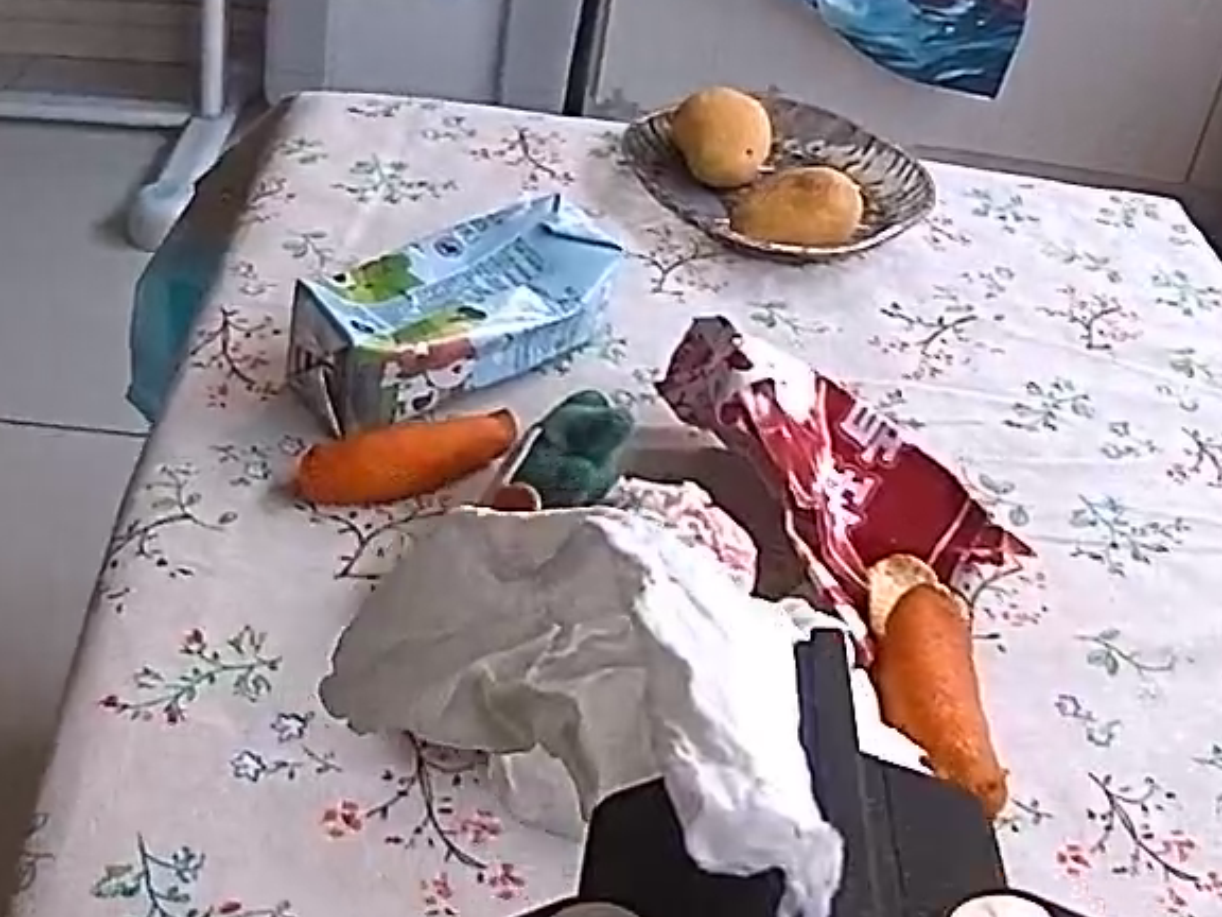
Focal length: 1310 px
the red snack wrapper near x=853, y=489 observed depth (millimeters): 446
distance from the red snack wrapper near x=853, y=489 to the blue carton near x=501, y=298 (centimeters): 14.4
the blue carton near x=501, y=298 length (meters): 0.135
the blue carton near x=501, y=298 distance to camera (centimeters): 47.1
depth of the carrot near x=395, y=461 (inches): 16.2
